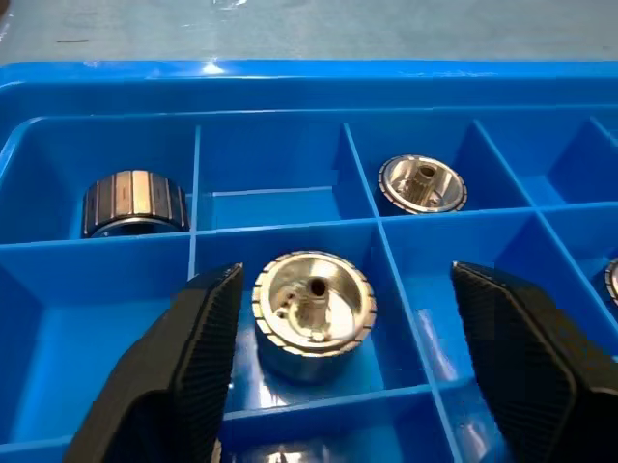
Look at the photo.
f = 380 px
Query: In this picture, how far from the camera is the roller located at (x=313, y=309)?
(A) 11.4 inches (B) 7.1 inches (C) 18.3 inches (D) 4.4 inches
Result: D
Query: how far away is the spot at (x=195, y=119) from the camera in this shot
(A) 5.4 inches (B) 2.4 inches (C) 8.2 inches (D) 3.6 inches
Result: A
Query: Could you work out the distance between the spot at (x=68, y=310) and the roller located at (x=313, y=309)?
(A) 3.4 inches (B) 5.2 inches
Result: A
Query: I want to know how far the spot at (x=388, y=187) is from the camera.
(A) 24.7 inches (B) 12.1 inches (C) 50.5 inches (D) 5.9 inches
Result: D
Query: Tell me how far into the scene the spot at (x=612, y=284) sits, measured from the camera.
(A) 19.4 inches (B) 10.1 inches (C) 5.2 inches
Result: C
